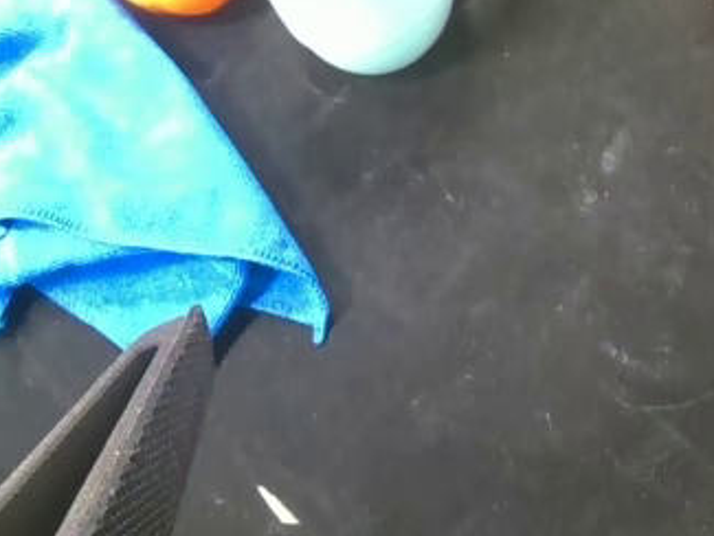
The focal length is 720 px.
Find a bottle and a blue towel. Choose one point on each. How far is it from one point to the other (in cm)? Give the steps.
Bottle: pixel (365, 18), depth: about 26.1 cm
Blue towel: pixel (77, 192), depth: about 28.5 cm
Gap across the image: about 13.1 cm
Depth gap = 28.5 - 26.1 = 2.4 cm
Straight-line distance = sqrt(gap across the image^2 + depth gap^2) = sqrt(13.1^2 + 2.4^2) = 13.3 cm
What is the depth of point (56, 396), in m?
0.307
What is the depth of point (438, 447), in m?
0.258
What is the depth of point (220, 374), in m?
0.288
